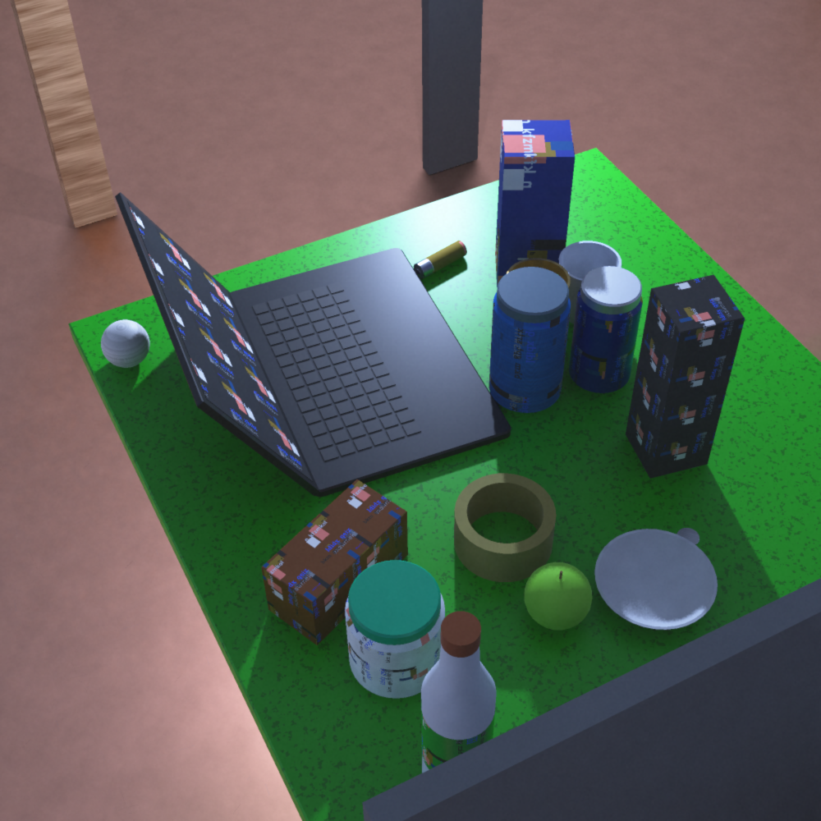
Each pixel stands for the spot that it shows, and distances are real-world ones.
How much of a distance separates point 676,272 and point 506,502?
0.437m

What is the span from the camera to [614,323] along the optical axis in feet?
4.298

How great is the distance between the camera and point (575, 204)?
162.8 cm

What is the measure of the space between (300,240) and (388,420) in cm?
148.9

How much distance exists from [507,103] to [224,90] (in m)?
0.727

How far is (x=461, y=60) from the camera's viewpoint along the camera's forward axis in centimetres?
274.4

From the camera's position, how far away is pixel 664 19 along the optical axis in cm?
339.4

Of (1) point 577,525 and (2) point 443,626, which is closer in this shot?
(2) point 443,626

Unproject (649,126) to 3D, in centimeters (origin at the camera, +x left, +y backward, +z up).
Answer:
(-59.0, -305.5, 69.9)

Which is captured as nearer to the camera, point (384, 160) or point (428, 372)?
point (428, 372)

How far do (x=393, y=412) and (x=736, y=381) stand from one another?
0.392 m

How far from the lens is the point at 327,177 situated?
115.40 inches

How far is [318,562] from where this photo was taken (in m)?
1.156

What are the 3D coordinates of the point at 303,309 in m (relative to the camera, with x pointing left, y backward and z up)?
(0.128, -1.480, 0.121)

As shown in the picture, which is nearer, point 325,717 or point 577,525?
point 325,717

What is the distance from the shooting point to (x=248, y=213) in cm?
284.3

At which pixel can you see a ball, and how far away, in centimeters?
[125,343], 139.5 centimeters

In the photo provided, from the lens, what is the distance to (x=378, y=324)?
1460mm
